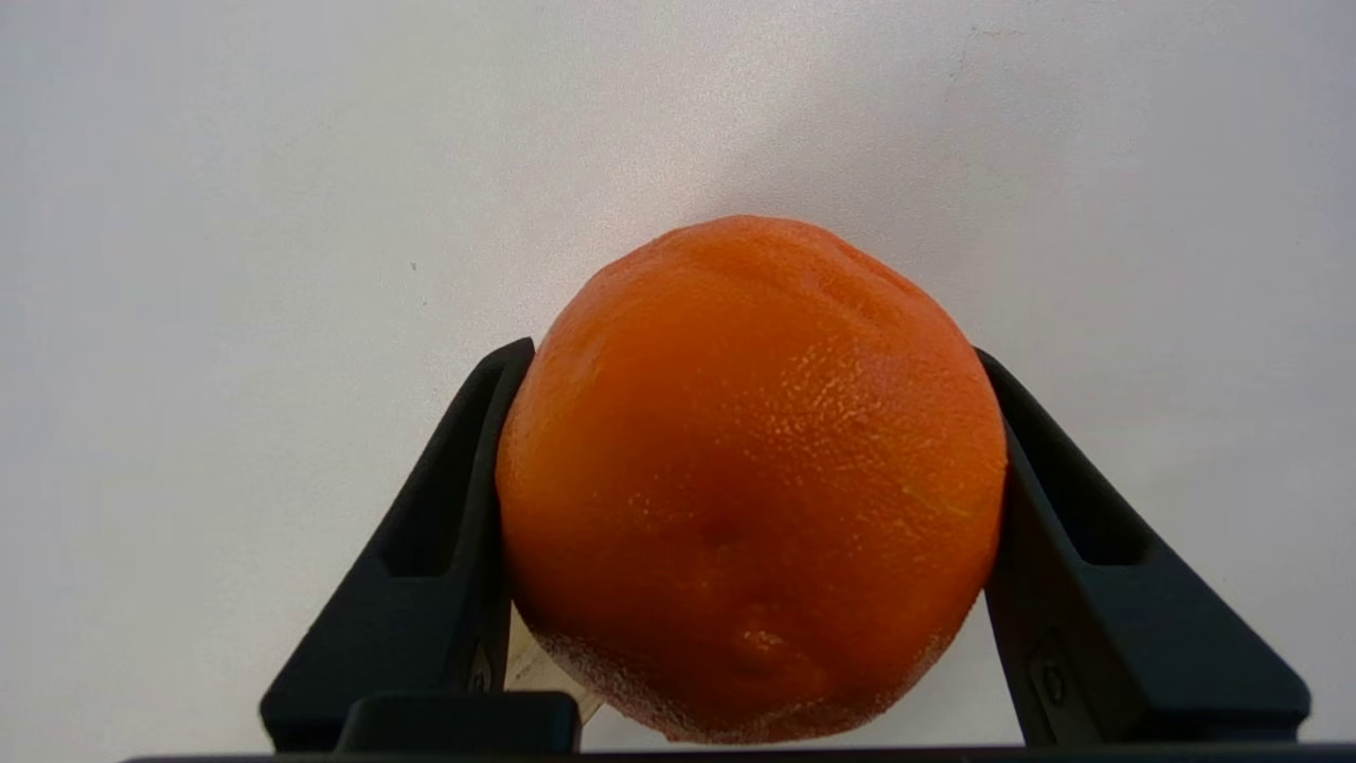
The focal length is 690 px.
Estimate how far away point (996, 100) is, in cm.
13.1
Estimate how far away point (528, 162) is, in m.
0.136
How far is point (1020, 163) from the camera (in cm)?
13.4
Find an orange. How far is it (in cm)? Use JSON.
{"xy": [755, 459], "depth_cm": 7.1}
